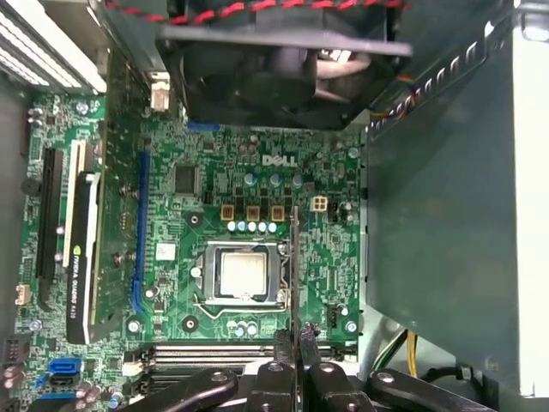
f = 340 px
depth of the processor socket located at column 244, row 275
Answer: 0.245 m
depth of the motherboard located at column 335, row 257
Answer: 0.258 m
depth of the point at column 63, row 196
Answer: 0.238 m
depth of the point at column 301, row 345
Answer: 0.142 m
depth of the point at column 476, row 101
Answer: 0.145 m
